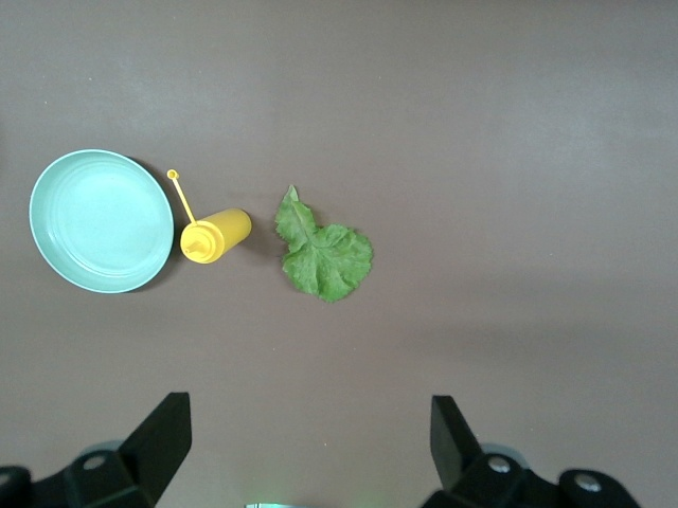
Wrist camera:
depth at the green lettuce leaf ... 57.3 cm
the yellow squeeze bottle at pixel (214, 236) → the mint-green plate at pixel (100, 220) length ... 25.2 cm
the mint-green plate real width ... 20.0 cm
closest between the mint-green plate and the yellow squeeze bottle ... the yellow squeeze bottle
